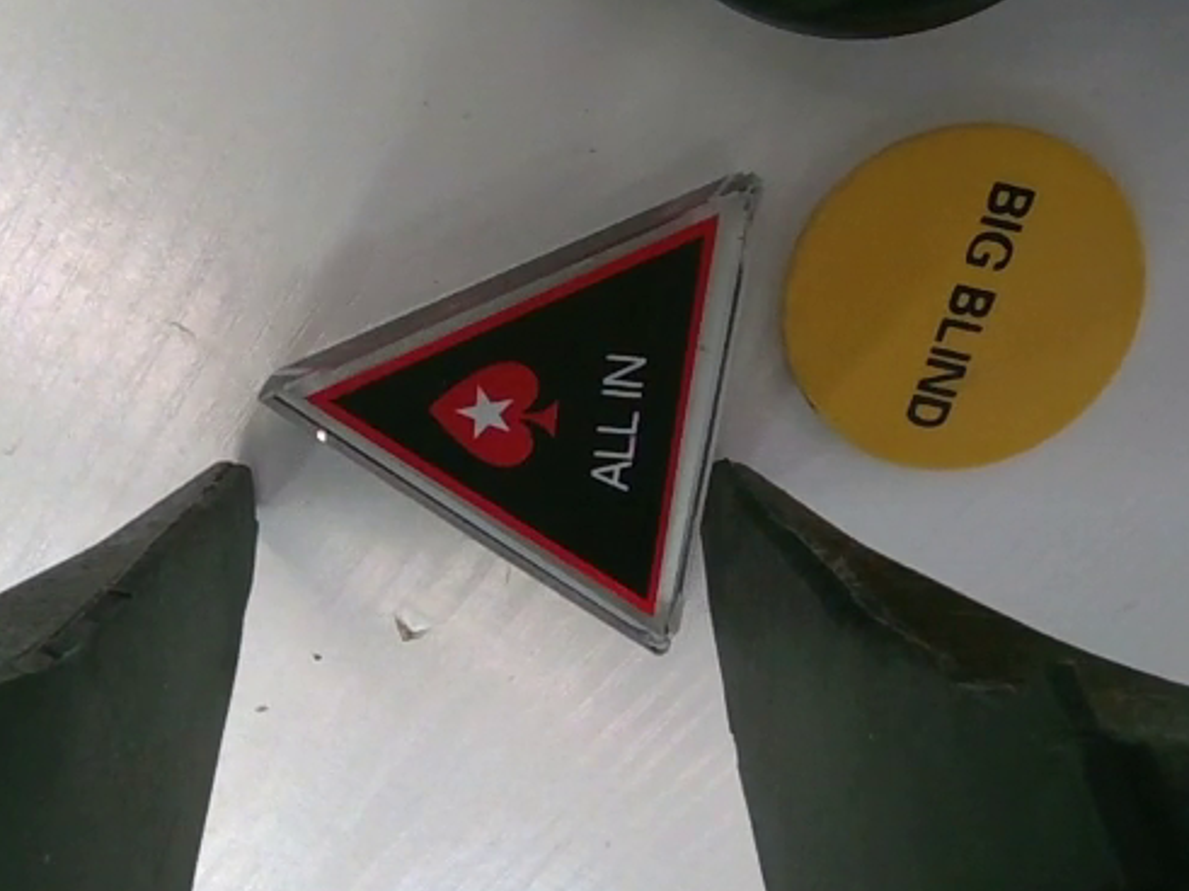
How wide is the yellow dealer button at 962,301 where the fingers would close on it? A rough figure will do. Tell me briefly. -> The yellow dealer button at 962,301: about 5cm.
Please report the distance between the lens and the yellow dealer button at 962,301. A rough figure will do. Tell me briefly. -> 14cm or so.
